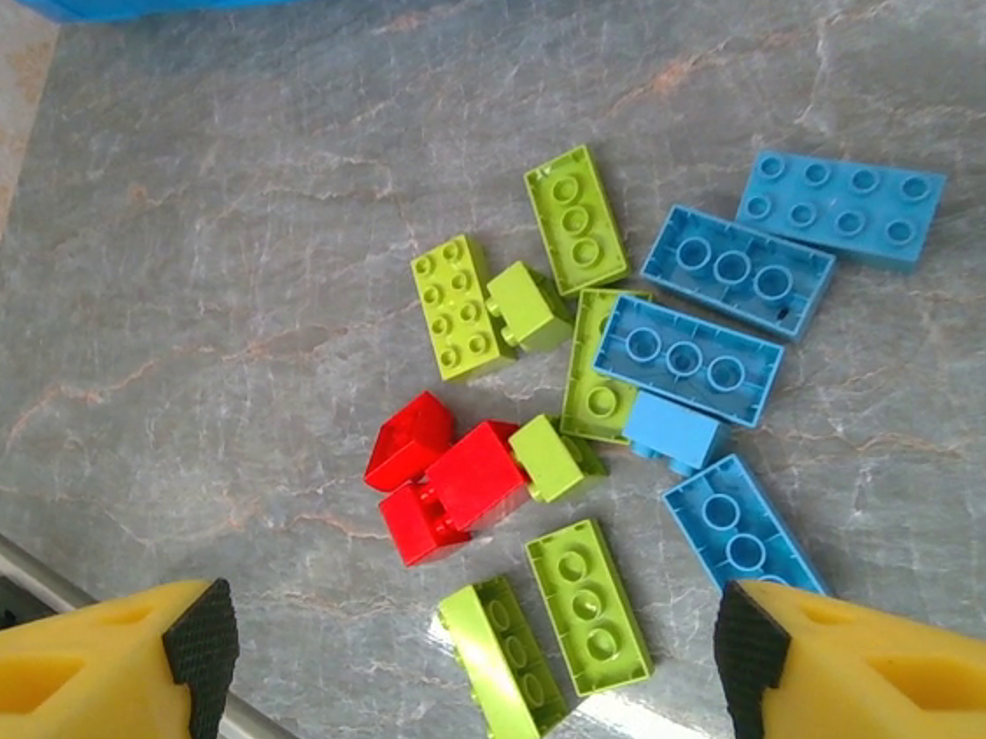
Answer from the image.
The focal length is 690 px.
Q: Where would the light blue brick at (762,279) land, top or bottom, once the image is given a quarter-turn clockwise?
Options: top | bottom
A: bottom
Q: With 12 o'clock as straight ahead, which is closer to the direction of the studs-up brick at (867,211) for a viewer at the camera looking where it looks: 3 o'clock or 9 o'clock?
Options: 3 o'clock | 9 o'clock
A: 3 o'clock
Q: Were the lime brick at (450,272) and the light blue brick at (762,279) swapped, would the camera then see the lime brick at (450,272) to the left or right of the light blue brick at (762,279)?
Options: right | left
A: right
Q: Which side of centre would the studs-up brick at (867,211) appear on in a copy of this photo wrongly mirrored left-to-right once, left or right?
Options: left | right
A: left
